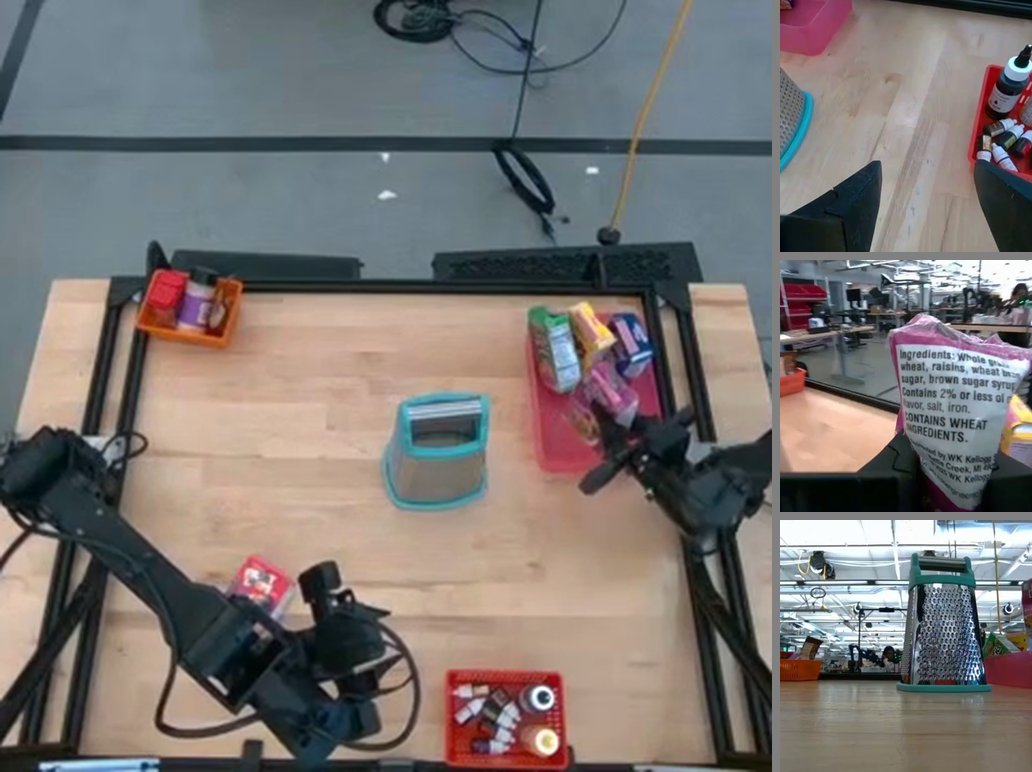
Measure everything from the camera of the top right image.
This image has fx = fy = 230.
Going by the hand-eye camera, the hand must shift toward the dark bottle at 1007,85 up.
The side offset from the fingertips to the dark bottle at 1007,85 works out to 11.0 cm to the right.
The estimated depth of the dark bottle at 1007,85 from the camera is 26.8 cm.
